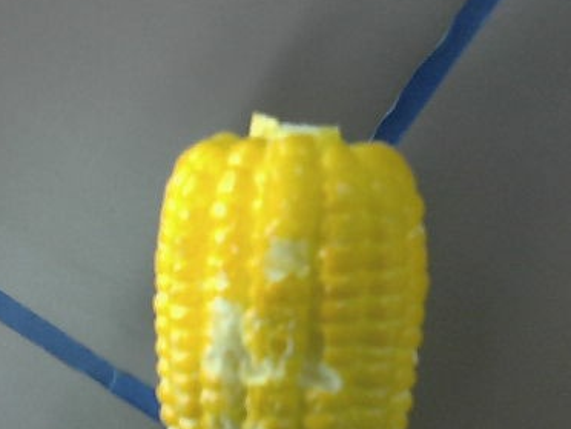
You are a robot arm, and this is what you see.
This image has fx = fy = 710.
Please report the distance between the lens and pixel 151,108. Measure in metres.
Roughly 0.256 m from the viewpoint.
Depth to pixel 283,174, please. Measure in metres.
I'd estimate 0.118 m.
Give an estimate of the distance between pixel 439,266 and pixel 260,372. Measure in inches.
approx 6.6 in
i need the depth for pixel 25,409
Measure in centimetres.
Its depth is about 25.5 cm.
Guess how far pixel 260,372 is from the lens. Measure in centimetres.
The camera is 11.5 cm from pixel 260,372.
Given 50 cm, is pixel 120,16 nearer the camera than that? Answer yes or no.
yes
